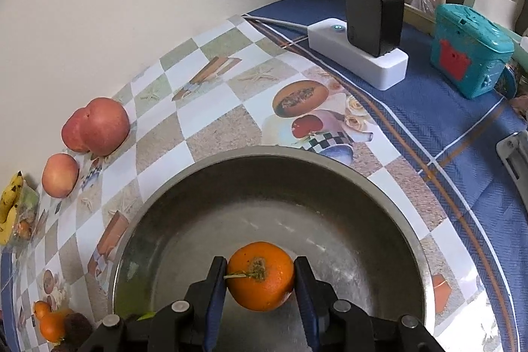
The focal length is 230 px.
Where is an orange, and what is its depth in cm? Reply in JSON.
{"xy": [262, 284], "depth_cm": 10.6}
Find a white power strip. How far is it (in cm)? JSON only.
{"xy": [383, 71], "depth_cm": 16.6}
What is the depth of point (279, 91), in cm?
20.3
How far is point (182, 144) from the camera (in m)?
0.219
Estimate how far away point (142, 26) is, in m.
0.271
